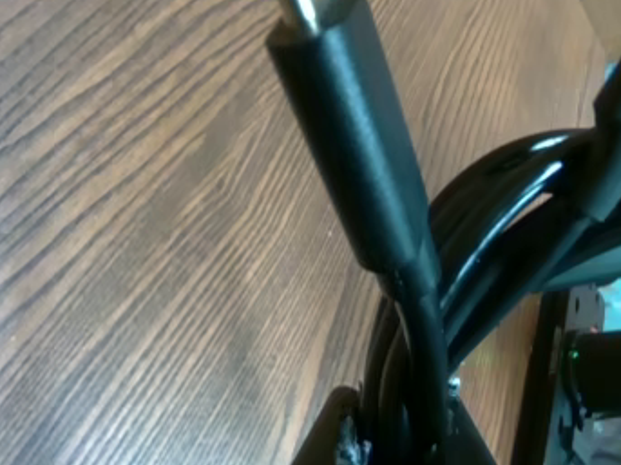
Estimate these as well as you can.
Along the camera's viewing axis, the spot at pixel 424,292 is 7.9cm out.
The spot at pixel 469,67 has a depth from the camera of 49.4cm.
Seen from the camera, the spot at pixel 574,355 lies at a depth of 43.3cm.
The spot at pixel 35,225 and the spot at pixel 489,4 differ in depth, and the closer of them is the spot at pixel 35,225.
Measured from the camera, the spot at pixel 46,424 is 22.2cm away.
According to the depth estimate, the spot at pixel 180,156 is 28.0cm from the camera.
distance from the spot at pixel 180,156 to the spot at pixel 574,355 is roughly 33.1cm
